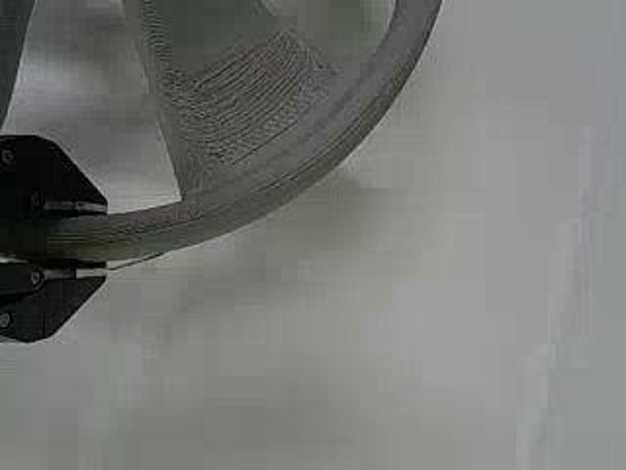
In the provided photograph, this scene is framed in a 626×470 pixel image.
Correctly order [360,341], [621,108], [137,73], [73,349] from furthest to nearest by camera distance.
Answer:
[621,108] → [360,341] → [137,73] → [73,349]

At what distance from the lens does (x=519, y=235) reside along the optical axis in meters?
0.34

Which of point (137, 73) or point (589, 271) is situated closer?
point (137, 73)

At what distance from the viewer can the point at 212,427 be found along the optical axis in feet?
0.80

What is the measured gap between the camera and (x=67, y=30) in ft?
0.75

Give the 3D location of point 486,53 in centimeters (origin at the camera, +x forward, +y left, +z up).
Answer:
(34.5, -13.5, 14.3)

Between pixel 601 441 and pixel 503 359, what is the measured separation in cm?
11.3

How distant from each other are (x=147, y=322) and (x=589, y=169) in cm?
36.4

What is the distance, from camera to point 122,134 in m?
0.23

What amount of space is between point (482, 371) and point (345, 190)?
0.16 meters

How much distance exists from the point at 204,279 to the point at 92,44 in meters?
0.15

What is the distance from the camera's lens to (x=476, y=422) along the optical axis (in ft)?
1.01

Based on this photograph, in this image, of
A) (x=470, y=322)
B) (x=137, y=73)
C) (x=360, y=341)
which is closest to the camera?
(x=137, y=73)

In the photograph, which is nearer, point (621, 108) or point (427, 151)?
point (427, 151)

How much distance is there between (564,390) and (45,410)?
358 millimetres

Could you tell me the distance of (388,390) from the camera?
0.28 metres

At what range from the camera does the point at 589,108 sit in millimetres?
373

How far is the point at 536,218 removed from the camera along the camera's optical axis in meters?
0.34

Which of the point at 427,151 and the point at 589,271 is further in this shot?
the point at 589,271

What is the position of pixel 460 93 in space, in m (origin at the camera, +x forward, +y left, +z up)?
(0.332, -0.111, 0.108)

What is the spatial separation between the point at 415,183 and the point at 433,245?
46 millimetres

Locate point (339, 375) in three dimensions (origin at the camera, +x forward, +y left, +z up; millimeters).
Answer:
(274, -16, -90)

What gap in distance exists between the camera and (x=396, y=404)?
0.940ft
